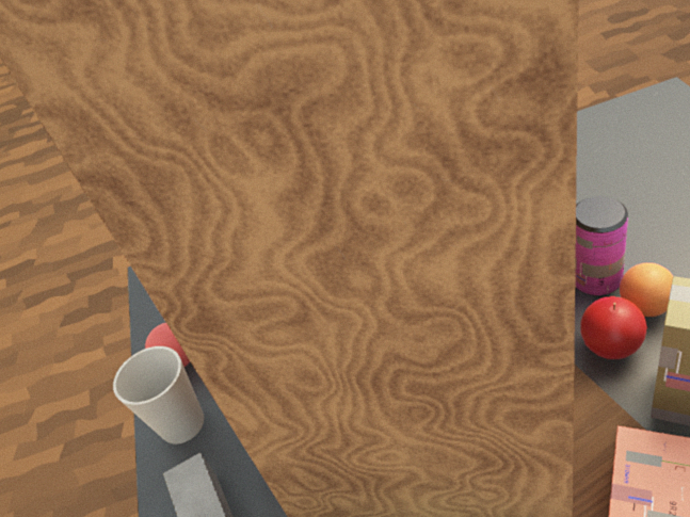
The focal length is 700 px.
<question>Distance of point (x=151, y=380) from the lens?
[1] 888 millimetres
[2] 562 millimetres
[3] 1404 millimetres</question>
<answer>1</answer>
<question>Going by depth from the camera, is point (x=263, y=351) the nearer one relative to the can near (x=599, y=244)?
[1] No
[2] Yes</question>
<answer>2</answer>
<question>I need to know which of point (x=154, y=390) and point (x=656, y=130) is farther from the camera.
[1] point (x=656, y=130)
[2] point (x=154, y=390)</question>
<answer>1</answer>
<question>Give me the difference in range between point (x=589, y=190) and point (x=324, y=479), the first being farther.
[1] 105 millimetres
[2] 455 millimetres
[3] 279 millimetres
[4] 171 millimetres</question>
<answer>2</answer>
